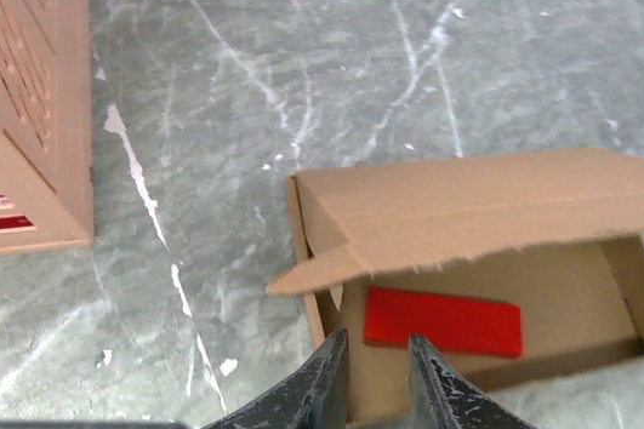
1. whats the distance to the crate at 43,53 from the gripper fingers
My estimate: 216 mm.
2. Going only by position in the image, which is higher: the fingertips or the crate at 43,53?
In the image, the crate at 43,53 appears higher than the fingertips.
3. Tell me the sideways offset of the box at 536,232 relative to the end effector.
Best guess: 45 mm right.
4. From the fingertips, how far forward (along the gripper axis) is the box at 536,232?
Around 25 mm forward.
